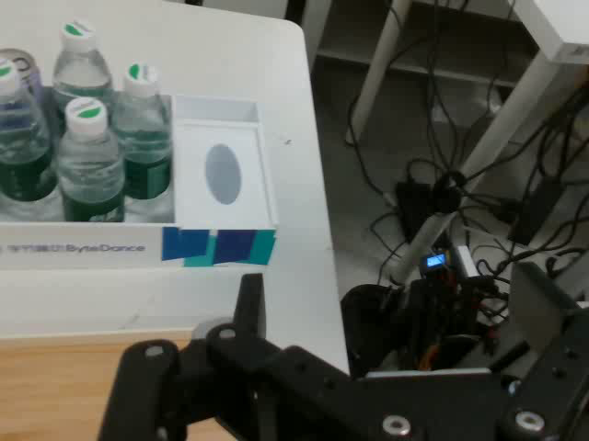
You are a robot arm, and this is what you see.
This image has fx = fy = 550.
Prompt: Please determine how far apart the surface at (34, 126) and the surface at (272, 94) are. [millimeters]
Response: 390 mm.

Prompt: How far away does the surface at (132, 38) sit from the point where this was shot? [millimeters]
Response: 838 mm.

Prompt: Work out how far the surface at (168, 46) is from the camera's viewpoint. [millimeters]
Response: 848 mm.

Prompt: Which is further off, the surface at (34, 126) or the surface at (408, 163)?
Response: The surface at (408, 163).

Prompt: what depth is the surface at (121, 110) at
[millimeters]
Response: 536 mm.

